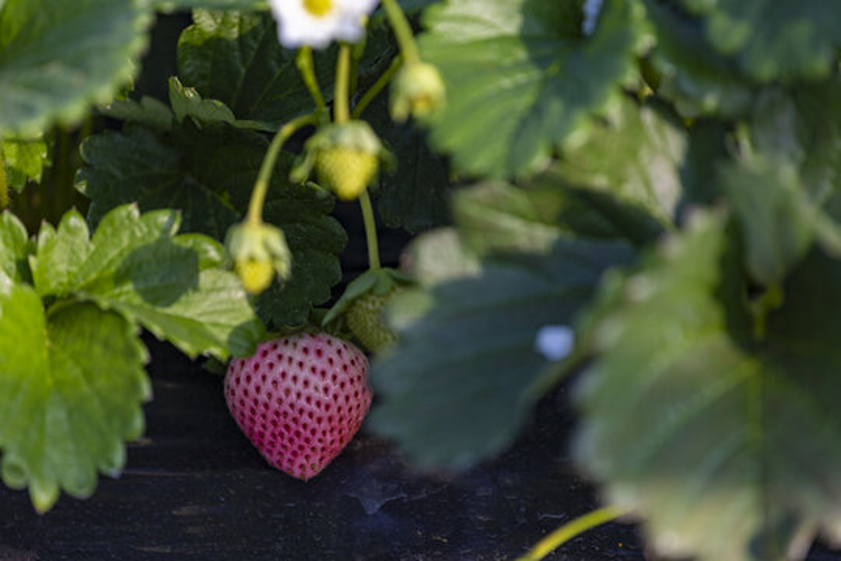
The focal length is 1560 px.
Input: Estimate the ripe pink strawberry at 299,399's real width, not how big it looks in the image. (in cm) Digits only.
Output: 3.4
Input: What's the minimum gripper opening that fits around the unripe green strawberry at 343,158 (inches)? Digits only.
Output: 0.8
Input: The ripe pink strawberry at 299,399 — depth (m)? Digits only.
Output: 0.398
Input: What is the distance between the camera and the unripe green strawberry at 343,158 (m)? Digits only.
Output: 0.327
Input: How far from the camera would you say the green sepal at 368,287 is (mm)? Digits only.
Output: 381
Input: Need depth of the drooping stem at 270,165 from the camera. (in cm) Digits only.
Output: 33.0
